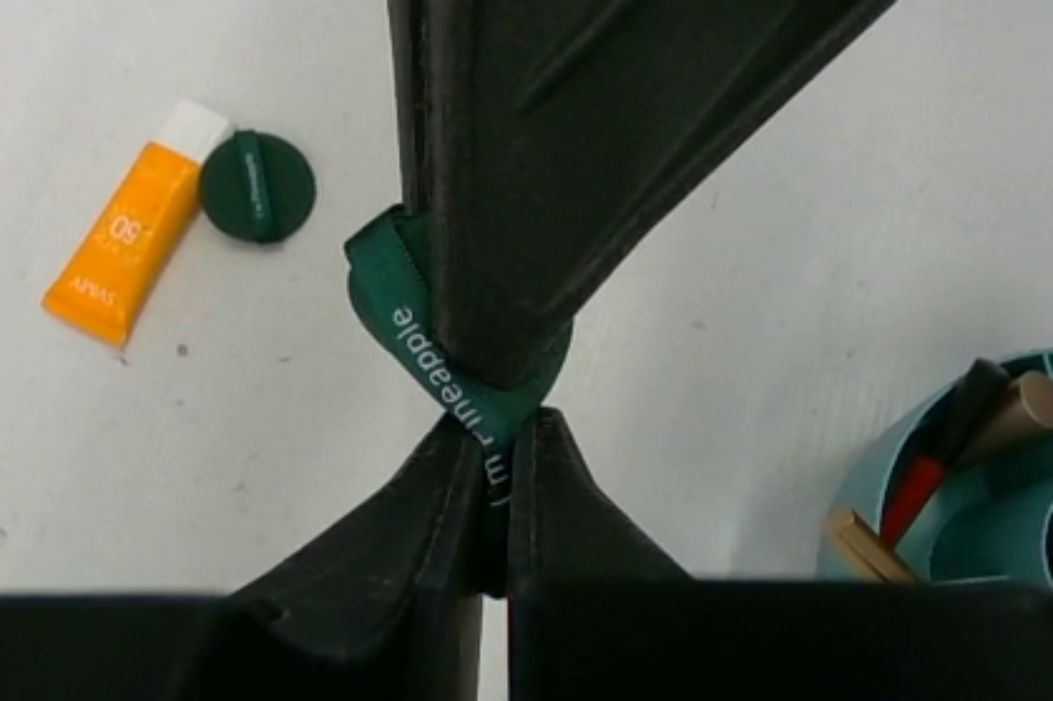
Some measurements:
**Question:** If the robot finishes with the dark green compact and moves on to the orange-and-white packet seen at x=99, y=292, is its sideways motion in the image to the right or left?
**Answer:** left

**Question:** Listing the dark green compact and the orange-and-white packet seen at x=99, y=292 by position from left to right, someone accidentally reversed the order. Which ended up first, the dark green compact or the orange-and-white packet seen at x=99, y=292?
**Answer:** the dark green compact

